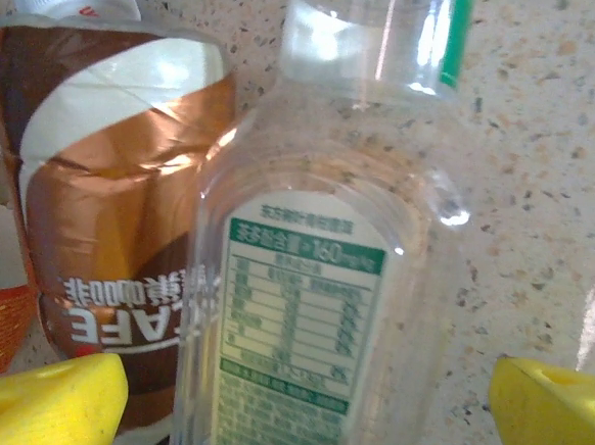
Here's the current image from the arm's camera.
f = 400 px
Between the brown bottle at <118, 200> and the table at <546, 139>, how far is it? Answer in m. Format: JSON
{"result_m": 0.107}
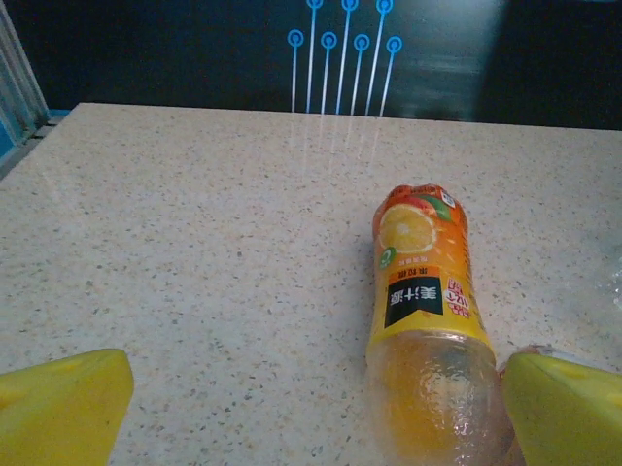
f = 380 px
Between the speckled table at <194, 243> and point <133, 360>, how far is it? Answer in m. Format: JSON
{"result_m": 0.100}
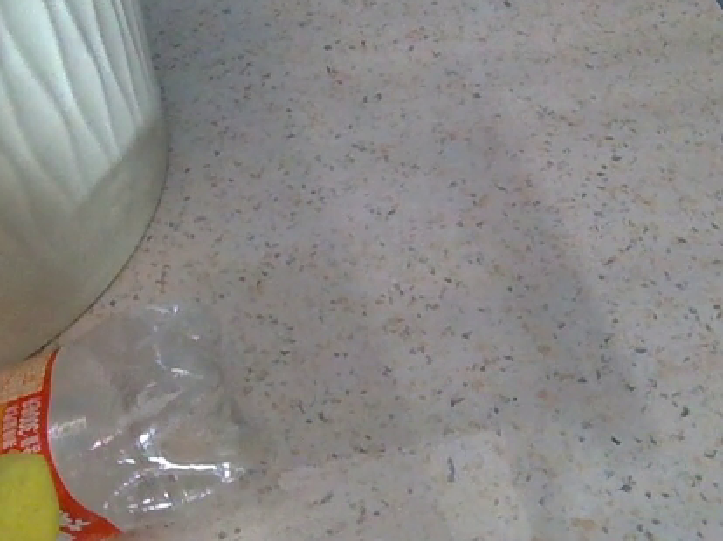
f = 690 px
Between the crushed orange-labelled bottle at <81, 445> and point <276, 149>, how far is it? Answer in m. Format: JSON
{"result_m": 0.159}
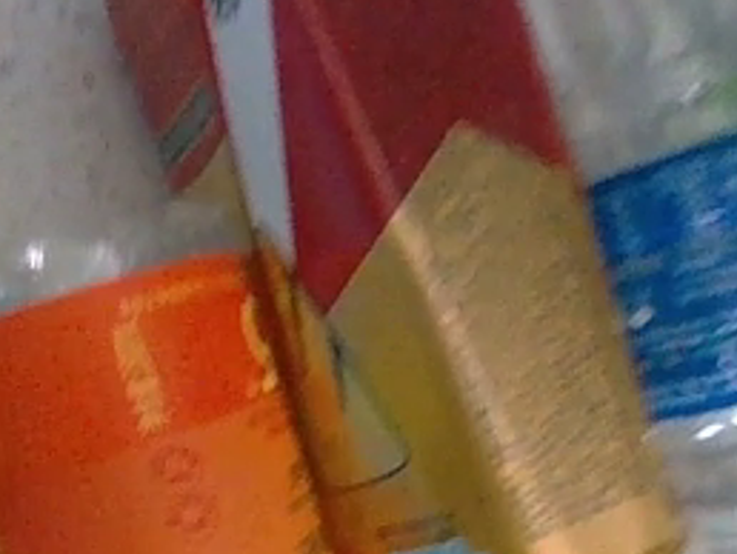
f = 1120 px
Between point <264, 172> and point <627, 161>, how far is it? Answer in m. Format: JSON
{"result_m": 0.074}
